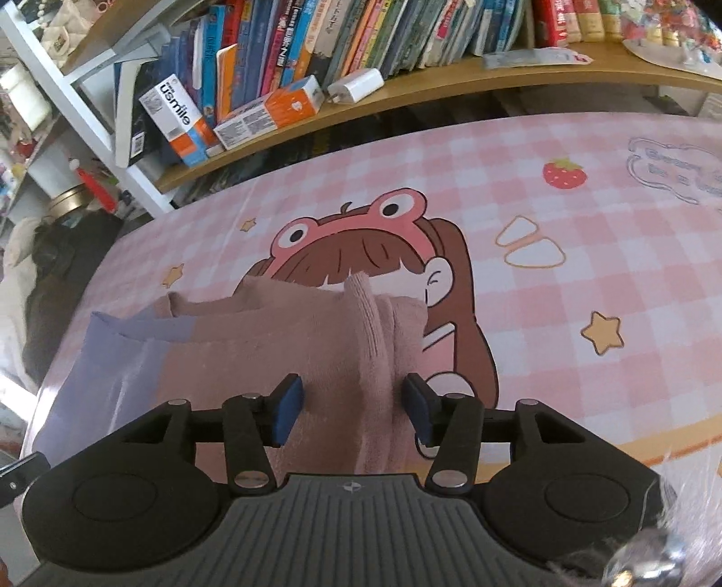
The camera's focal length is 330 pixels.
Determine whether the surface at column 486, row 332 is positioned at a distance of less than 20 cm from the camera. Yes.
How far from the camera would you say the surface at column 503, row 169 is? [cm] Roughly 23.7 cm.
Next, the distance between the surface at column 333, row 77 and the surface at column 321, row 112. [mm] About 58 mm apart.
